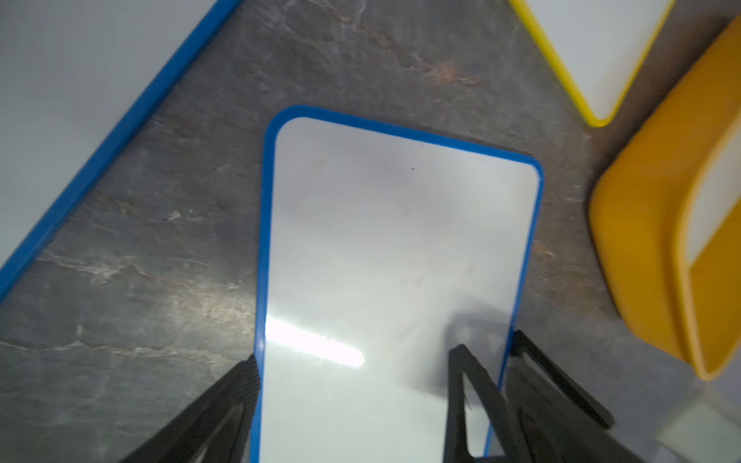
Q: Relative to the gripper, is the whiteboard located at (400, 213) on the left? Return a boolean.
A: false
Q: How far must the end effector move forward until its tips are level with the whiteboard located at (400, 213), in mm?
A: 97 mm
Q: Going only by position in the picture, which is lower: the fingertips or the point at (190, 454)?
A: the point at (190, 454)
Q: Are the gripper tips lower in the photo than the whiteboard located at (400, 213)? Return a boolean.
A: true
